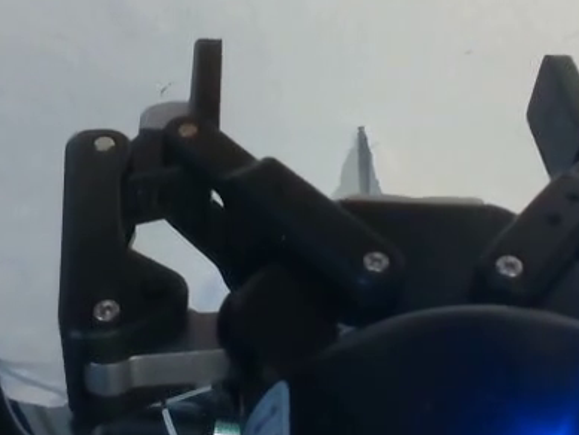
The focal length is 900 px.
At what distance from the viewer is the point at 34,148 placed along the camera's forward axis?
714mm

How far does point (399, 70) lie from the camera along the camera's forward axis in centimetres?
67.2

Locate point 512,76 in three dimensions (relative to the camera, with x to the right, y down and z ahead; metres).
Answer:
(0.167, -0.106, 0.681)

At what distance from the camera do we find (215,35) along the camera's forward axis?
0.641 m

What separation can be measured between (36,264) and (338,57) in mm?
347

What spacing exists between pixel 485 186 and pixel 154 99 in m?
0.289

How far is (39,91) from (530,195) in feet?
1.359

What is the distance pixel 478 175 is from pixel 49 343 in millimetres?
455

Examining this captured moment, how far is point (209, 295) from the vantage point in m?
0.859

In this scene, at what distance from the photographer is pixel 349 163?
74.0 cm

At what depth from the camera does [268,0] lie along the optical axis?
0.621 meters

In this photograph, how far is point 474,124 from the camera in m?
0.714

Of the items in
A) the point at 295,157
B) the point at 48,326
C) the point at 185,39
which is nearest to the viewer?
the point at 185,39

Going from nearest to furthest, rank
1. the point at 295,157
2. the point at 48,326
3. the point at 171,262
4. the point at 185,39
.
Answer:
the point at 185,39, the point at 295,157, the point at 171,262, the point at 48,326

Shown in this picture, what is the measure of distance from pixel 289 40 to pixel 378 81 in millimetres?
78

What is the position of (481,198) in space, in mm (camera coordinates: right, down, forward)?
(164, -16, 779)

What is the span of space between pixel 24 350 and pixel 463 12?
0.554 meters

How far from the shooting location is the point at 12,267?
820mm

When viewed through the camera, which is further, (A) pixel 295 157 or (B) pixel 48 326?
(B) pixel 48 326

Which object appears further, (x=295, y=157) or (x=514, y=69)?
(x=295, y=157)

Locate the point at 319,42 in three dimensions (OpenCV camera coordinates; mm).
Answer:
(22, -126, 650)

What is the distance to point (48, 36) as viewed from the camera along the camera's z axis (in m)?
0.636

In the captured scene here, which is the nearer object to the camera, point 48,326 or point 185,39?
point 185,39
